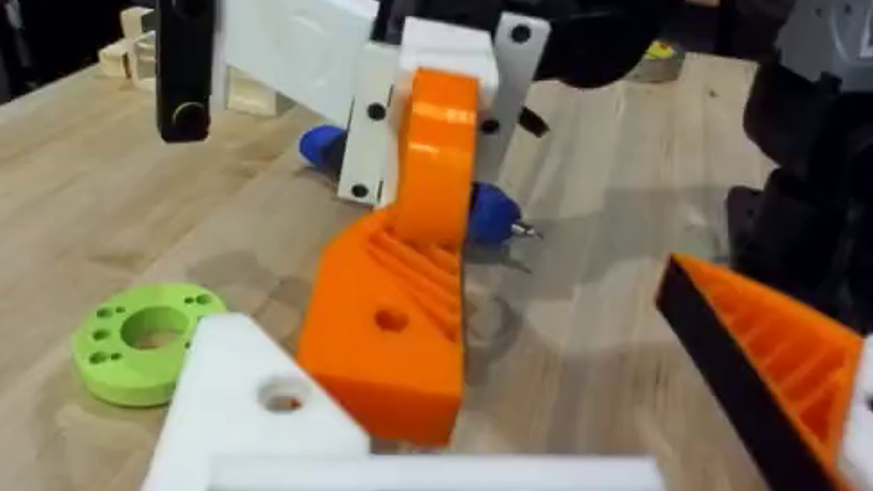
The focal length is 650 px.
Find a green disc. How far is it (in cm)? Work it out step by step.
Position in the image: (131, 339)
Edge pixels: (100, 399), (172, 283)
Span in the image = √((172 - 100)² + (399 - 283)²) = 137 px
Physical span ≈ 8.3 cm
Depth = focal length × physical span / span in the image = 650 × 8.3 / 137 = 39.4 cm
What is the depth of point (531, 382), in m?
0.377
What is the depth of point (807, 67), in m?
0.368
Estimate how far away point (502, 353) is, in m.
0.395
